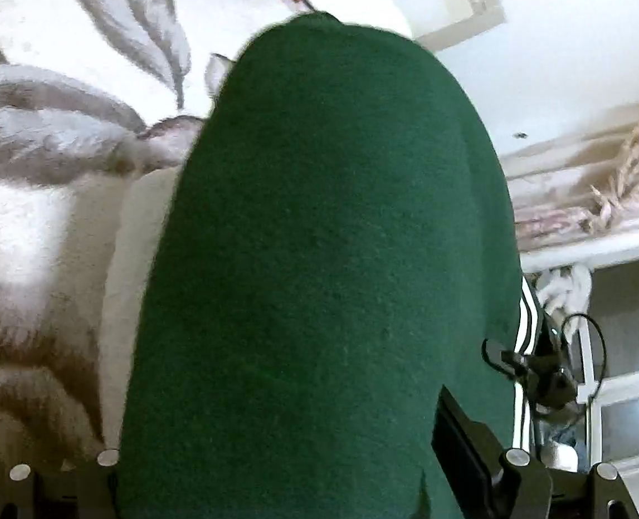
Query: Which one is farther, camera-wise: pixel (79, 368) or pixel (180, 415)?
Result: Pixel (79, 368)
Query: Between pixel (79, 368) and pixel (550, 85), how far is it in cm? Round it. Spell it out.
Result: One hundred seventy-two centimetres
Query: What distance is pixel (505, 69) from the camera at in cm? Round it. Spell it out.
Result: One hundred eleven centimetres
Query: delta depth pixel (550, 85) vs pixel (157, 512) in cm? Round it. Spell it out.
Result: One hundred seven centimetres
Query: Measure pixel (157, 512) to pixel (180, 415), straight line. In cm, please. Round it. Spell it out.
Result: Two centimetres
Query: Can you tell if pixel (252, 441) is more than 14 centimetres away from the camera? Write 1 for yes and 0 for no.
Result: 0
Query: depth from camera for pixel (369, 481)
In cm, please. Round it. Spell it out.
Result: Six centimetres
